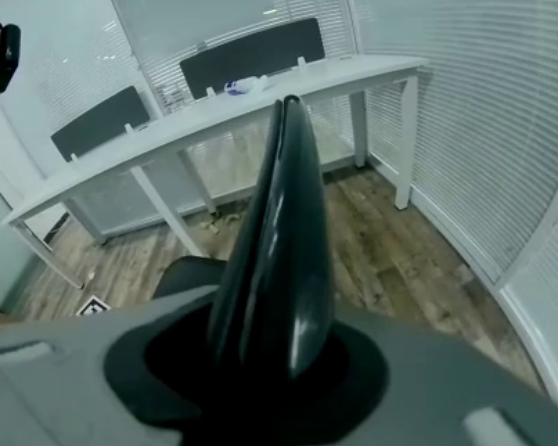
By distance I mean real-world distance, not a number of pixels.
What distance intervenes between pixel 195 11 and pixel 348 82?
2.943 ft

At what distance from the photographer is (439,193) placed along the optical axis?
88.3 centimetres

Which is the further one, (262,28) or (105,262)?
(105,262)

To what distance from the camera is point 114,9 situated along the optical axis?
530 mm

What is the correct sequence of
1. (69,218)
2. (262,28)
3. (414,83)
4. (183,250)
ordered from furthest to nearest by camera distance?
(69,218)
(183,250)
(262,28)
(414,83)

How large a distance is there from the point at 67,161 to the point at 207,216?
1.14 m

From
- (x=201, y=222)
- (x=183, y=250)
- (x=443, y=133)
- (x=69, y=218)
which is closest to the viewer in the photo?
(x=443, y=133)

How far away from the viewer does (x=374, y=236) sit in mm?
1026

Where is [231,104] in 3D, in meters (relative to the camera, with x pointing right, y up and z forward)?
(-0.165, 0.427, 0.662)

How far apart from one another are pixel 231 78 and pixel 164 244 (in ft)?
3.89

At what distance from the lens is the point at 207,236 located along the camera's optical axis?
1329 millimetres

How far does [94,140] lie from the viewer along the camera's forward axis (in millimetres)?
974

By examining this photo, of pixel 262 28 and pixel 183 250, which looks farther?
pixel 183 250

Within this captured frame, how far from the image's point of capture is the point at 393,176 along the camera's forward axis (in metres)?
1.21

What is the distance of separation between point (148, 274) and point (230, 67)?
134.7 centimetres

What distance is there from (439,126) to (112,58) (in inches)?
66.74

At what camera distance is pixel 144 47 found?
734mm

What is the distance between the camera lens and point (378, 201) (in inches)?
46.06

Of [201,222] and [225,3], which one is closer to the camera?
[225,3]

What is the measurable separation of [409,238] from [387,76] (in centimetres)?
72.9

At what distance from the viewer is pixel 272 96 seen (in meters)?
0.60

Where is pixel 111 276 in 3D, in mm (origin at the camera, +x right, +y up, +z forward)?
(-1179, -434, 1234)

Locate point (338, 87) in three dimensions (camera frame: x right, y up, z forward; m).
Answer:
(0.209, 0.434, 0.591)
